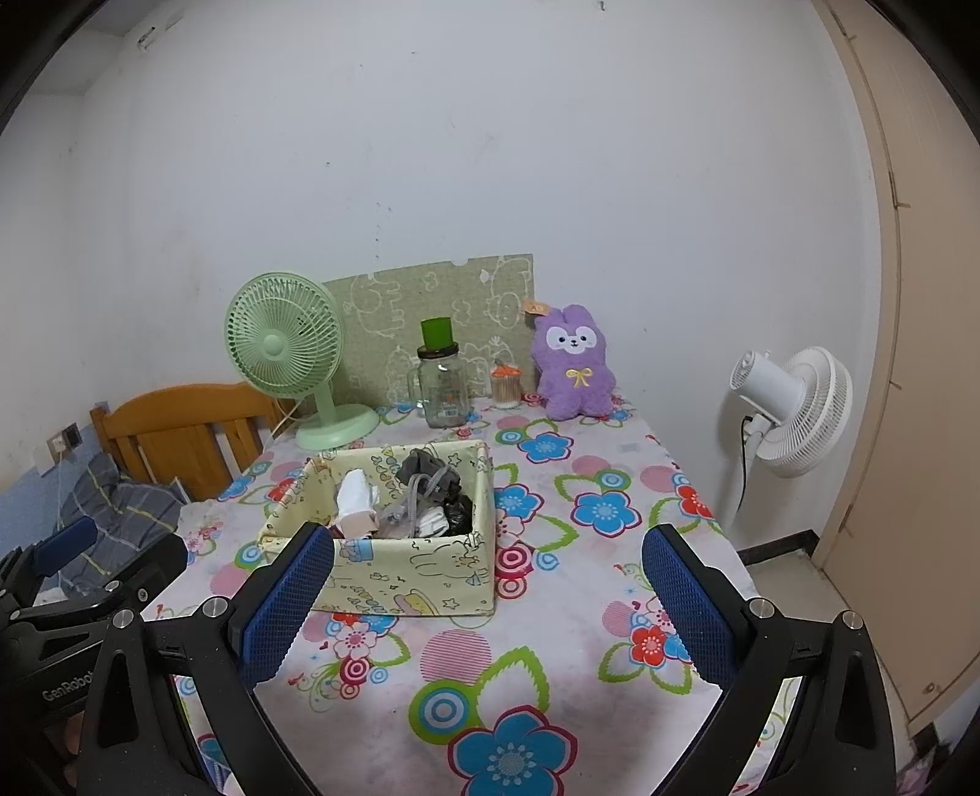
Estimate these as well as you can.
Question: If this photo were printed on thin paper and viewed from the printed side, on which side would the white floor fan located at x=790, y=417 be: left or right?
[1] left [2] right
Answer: [2] right

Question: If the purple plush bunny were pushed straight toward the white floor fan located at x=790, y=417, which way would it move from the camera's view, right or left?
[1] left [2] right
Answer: [2] right

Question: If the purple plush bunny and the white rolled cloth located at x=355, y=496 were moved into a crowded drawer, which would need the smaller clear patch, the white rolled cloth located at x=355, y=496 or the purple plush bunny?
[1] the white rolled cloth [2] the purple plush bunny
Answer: [1] the white rolled cloth

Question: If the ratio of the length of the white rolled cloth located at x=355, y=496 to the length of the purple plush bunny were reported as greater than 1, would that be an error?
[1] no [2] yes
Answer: [2] yes

